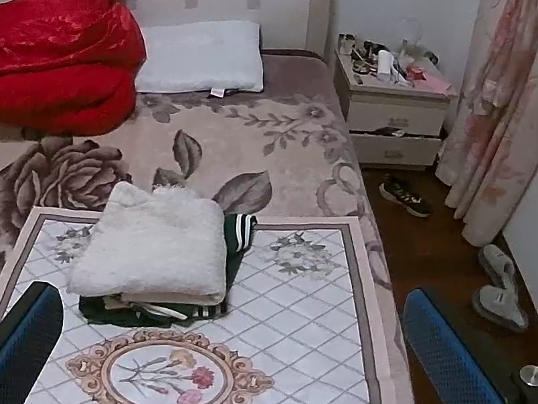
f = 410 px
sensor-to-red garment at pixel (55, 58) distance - 1.10 meters
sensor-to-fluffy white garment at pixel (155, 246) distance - 0.74 meters
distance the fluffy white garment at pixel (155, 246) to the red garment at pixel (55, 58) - 0.72 meters
